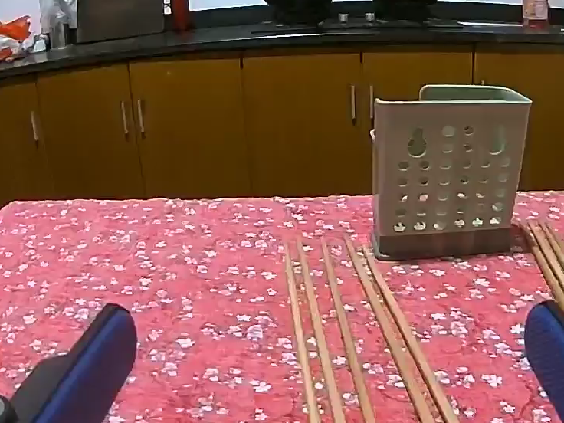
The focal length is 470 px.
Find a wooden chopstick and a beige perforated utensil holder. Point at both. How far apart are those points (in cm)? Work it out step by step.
Wooden chopstick: pixel (340, 309), depth ≈ 33.8 cm
Beige perforated utensil holder: pixel (447, 150), depth ≈ 38.0 cm
Offset in the image plane ≈ 14.8 cm
Depth offset = 38.0 - 33.8 = 4.2 cm
Straight-line distance = √(offset in the image plane² + depth offset²) = √(14.8² + 4.2²) = 15.4 cm
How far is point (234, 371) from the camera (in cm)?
28.3
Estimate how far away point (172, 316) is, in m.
0.334
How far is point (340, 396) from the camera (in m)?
0.262
